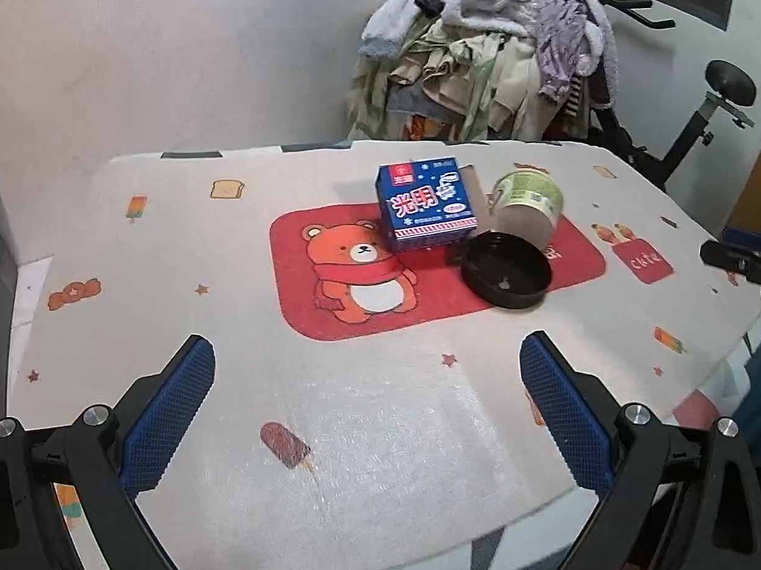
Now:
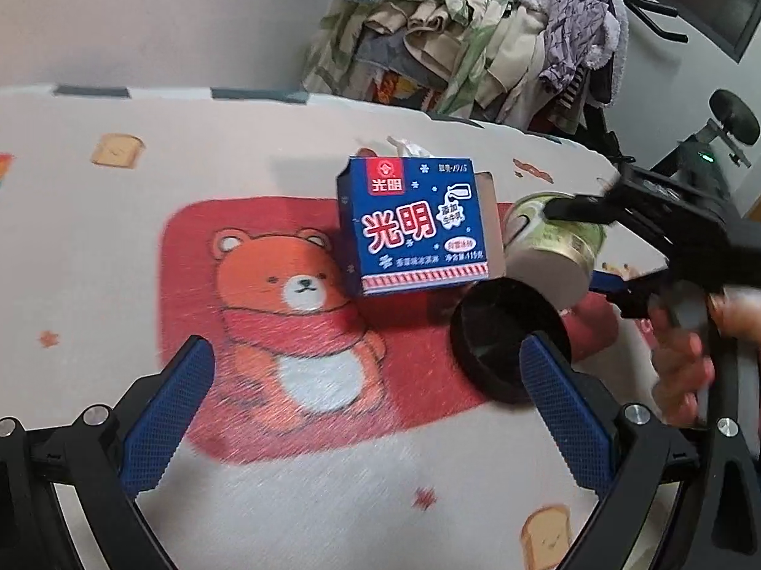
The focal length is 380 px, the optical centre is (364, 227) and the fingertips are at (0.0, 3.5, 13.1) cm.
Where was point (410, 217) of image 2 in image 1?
[420, 195]
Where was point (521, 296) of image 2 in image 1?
[510, 243]
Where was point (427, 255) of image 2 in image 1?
[433, 216]
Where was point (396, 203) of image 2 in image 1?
[410, 188]
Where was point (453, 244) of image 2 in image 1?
[450, 208]
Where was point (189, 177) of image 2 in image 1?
[279, 199]
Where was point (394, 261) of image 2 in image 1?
[413, 221]
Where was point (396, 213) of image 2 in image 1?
[411, 194]
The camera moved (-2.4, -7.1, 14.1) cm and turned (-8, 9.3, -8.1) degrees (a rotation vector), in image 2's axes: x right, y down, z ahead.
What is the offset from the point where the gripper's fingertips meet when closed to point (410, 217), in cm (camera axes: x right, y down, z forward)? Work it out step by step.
Same point in image 1: (420, 195)
Lens distortion: small
With the camera's turn undone = (420, 195) rotated by (8, -9.3, 8.1) degrees = (366, 145)
Shift in y = 145 - 217 = -72 px
Pixels from centre = 145 - 227 = -82 px
Depth = (focal length * move down - pixels from centre * move ahead) / shift = (380 * (-7.1) - (-82) * 14.1) / (-72) = (-2698 - (-1156.2)) / (-72) = -1541.8 / (-72) = 21.4 cm
Right of the camera = (x - centre x) * depth / focal length = (410 - 364) * 21.4 / 380 = 2.6 cm
Down from the camera = (y - centre y) * depth / focal length = (217 - 227) * 21.4 / 380 = -0.6 cm
Offset = (right, down, depth) - fingertips = (2.6, -0.6, 21.4) - (0.0, 3.5, 13.1) = (2.6, -4.1, 8.3) cm
Would the fingertips close on that exact spot? no
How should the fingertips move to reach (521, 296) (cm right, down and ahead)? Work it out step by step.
Same point in image 1: (510, 243)
Lens distortion: small
With the camera's turn undone = (510, 243) rotated by (8, -9.3, 8.1) degrees = (443, 206)
Shift in y = 206 - 296 = -90 px
Pixels from centre = 206 - 227 = -21 px
Depth = (focal length * move down - pixels from centre * move ahead) / shift = (380 * (-7.1) - (-21) * 14.1) / (-90) = (-2698 - (-296.1)) / (-90) = -2401.9 / (-90) = 26.7 cm
Right of the camera ≈ 11.9 cm
Down from the camera ≈ 5.2 cm
Offset = (right, down, depth) - fingertips = (11.9, 5.2, 26.7) - (0.0, 3.5, 13.1) = (11.9, 1.7, 13.6) cm
Would the fingertips close on that exact spot? no
